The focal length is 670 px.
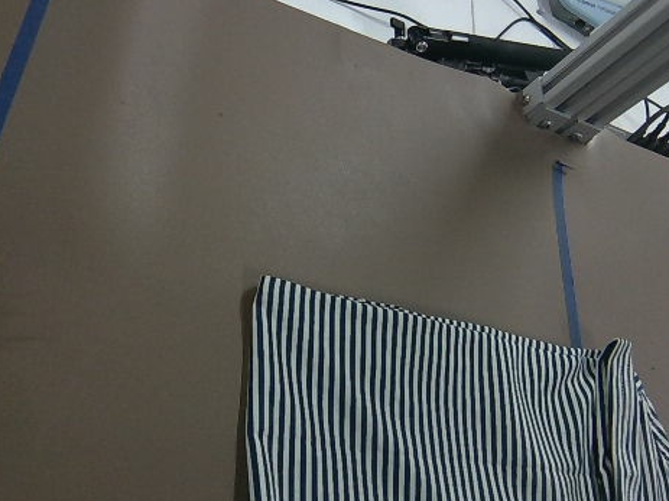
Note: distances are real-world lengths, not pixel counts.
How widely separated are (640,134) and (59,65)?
0.553 meters

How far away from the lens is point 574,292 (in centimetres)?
50.3

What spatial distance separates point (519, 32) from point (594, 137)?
257 mm

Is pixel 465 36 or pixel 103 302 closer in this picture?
pixel 103 302

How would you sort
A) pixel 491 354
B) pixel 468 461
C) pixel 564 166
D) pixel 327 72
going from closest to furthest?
pixel 468 461 < pixel 491 354 < pixel 327 72 < pixel 564 166

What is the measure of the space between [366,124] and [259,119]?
0.270 ft

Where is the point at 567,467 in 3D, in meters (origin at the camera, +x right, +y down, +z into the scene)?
(0.147, 0.137, 0.435)

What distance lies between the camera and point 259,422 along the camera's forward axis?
359 millimetres

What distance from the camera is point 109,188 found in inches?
14.62

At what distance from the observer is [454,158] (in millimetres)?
503

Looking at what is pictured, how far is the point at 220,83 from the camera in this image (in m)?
0.434

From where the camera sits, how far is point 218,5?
0.459m

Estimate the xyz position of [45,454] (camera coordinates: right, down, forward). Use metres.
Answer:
(-0.132, 0.093, 0.307)

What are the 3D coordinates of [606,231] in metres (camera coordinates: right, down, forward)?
(0.218, -0.015, 0.547)

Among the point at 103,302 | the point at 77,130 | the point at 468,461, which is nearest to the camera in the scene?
the point at 103,302

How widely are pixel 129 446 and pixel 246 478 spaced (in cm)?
6.1

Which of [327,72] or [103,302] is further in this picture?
[327,72]

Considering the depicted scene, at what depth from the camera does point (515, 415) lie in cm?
43.4

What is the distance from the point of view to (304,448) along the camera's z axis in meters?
0.365

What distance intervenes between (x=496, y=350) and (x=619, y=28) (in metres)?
0.243

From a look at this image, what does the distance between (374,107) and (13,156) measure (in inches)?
9.74

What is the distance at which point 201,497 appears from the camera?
33.1cm
